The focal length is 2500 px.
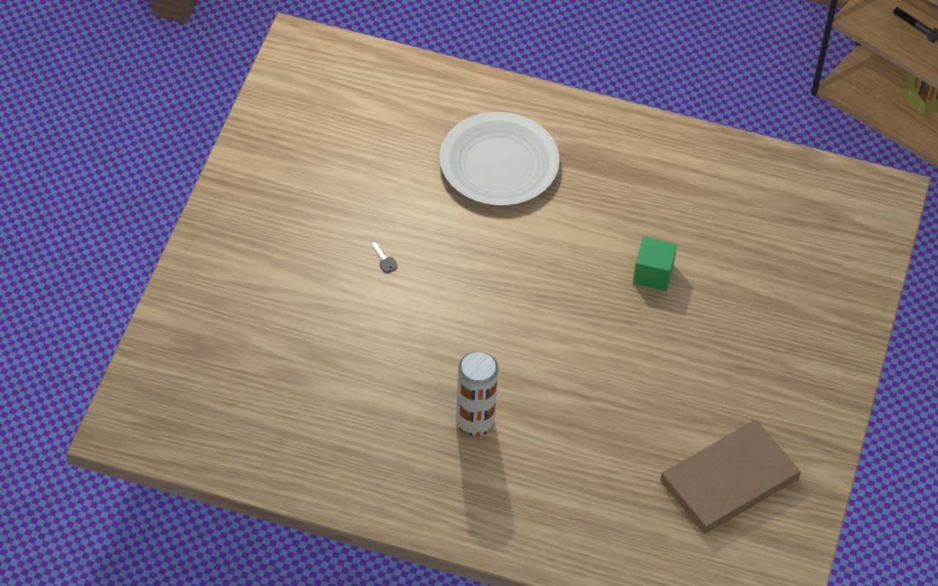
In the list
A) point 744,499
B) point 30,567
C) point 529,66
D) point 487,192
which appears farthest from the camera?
point 529,66

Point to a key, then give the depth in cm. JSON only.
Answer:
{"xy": [385, 261], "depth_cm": 354.5}

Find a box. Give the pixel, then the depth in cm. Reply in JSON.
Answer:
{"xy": [730, 476], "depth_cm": 332.9}

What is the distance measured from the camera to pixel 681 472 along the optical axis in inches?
131.14

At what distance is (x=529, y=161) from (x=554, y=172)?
0.160ft

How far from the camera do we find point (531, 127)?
368.1cm

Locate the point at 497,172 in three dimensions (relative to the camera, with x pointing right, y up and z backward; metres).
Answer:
(0.042, 0.176, -3.644)

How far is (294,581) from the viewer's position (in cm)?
430.1

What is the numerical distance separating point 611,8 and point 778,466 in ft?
6.392

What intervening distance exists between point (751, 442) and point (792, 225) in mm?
398

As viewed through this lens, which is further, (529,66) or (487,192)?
(529,66)

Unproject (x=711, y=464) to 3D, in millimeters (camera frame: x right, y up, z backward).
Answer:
(324, -229, -3340)

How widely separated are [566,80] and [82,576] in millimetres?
1432

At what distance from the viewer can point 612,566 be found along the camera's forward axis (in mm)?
3268

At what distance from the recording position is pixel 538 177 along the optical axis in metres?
3.632

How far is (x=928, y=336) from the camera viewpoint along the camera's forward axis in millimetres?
4647

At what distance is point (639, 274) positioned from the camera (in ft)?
11.537

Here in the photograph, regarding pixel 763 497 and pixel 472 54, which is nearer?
pixel 763 497

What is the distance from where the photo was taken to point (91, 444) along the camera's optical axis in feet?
11.003
